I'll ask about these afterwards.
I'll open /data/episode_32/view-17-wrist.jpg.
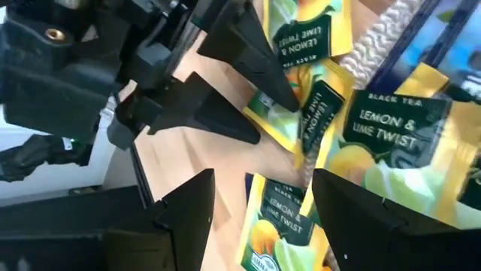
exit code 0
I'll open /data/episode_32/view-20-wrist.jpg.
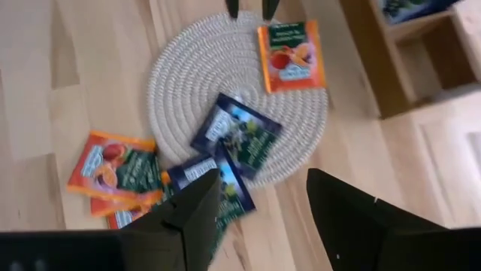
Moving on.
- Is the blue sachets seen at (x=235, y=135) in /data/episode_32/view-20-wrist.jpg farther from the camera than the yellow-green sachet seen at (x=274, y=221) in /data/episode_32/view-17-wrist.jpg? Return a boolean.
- True
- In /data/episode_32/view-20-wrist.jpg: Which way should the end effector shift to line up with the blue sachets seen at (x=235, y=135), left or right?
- Left.
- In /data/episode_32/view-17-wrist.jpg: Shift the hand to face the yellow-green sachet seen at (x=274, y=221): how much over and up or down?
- 1.0cm to the right and 6.0cm down.
